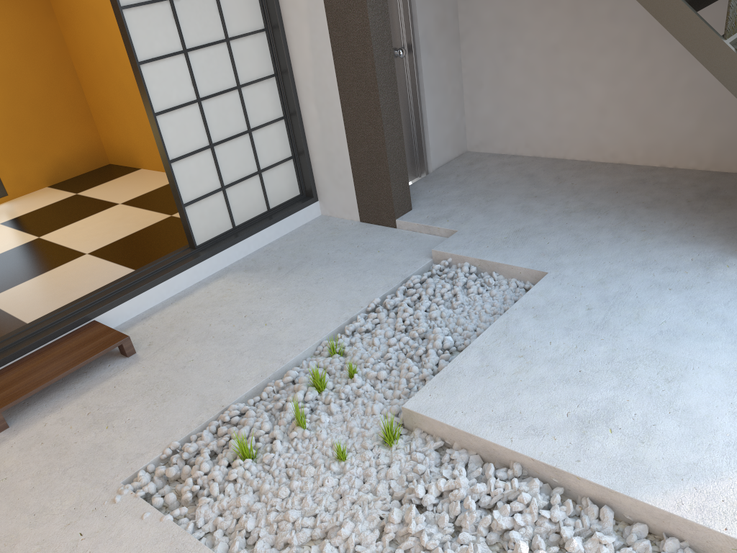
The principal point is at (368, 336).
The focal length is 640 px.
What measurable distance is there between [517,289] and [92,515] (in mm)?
2142

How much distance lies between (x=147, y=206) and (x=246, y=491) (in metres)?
3.18

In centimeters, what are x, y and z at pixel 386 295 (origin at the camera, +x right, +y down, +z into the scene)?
(9, -22, 334)

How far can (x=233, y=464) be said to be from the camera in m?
2.36

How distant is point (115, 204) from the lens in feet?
16.2

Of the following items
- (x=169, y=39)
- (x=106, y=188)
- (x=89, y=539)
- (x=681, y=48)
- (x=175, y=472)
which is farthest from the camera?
(x=106, y=188)

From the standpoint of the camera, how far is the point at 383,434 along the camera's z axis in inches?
91.6

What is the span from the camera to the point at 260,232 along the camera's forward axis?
13.3 feet

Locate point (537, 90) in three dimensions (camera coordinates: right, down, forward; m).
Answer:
(1.16, -1.69, 4.37)

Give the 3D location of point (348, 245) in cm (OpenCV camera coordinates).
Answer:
(-12, -56, 393)

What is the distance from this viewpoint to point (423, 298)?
3195mm

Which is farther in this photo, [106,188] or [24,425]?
[106,188]

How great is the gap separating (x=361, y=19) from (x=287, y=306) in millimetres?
1601

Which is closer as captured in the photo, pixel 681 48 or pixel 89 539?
pixel 89 539

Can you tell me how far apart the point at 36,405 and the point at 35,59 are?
3.84 meters

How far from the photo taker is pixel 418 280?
3354mm

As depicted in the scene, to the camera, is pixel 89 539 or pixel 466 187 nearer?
pixel 89 539

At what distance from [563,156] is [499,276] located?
5.46ft

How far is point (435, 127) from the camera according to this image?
4.59 meters

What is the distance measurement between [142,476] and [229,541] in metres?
0.49

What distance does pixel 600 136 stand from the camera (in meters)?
4.25

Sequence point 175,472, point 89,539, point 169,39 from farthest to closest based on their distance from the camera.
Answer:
1. point 169,39
2. point 175,472
3. point 89,539

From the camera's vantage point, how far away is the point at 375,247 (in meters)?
3.84
